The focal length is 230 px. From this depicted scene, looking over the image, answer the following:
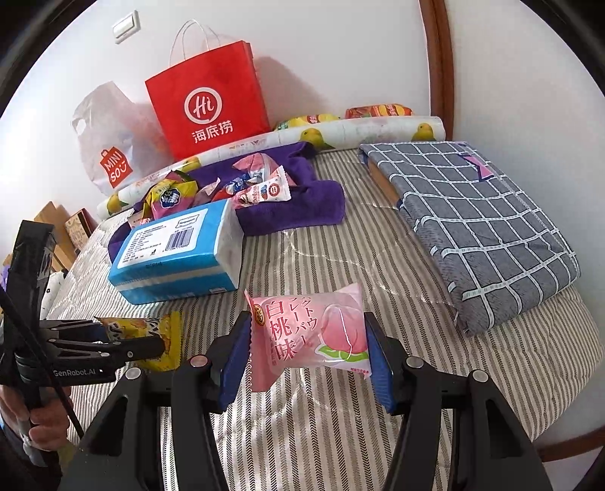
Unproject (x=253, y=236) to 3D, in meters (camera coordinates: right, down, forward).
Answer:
(-0.067, -0.026, 0.286)

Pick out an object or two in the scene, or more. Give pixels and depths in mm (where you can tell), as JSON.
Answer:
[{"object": "folded grey checked blanket", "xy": [480, 223], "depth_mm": 207}, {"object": "red paper bag", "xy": [212, 106], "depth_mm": 376}, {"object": "pink peach-flavour snack packet", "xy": [310, 336], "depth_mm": 101}, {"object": "striped bed cover", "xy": [340, 264], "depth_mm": 231}, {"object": "white Miniso plastic bag", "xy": [110, 140]}, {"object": "lemon-print roll", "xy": [340, 132], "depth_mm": 403}]

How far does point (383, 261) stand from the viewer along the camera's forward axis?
8.86 inches

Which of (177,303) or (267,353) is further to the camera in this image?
(177,303)

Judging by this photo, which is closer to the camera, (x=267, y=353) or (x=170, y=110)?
(x=267, y=353)

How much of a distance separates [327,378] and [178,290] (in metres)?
0.171

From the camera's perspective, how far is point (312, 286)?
8.54 inches

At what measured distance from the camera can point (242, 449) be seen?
0.394ft

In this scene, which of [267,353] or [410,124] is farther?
[410,124]

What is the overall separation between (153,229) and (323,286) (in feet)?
0.673

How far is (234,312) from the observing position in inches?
8.18

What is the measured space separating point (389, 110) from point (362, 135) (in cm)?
15.7

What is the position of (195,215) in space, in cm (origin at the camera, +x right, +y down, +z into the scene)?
(-12.0, -4.4, 22.7)

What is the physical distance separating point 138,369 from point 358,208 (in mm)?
283

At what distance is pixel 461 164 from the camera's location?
298 mm

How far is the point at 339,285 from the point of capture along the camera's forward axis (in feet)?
0.695

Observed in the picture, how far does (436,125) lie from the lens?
0.390 metres

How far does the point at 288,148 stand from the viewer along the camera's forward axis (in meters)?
0.396
